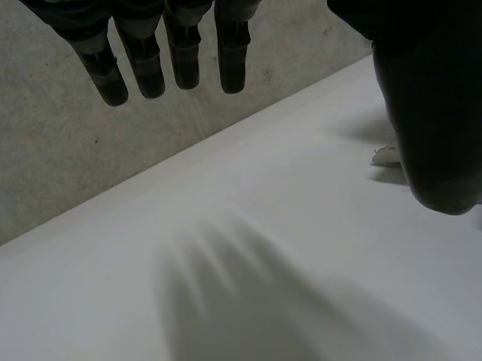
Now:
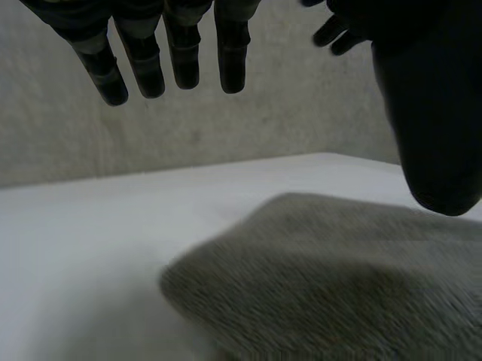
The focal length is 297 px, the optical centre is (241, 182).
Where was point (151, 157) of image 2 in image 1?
[236, 108]
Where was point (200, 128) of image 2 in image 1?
[269, 64]
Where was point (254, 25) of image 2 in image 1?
out of view
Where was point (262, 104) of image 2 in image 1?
[319, 16]
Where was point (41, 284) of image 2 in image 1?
[235, 210]
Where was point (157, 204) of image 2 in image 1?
[271, 139]
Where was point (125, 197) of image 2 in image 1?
[238, 144]
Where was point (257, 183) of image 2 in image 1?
[347, 93]
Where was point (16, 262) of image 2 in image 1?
[202, 206]
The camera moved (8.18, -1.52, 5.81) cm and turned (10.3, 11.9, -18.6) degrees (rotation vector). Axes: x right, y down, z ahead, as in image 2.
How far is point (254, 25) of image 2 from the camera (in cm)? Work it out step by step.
In image 1: out of view, so can't triangulate
Depth: about 72.0 cm
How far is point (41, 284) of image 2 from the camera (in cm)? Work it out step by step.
In image 1: (235, 210)
Lens distortion: small
Without the rotation = (235, 210) rotated by (-10.3, -11.9, 18.6) degrees = (153, 252)
Parallax in x = 153 - 41 = 112 px
Pixels from centre = 153 - 241 = -88 px
Depth = (focal length * move right - pixels from centre * move ahead) / parallax = (297 * 8.18 - (-88) * 5.81) / 112 = (2429.46 - (-511.28)) / 112 = 2940.74 / 112 = 26.3 cm
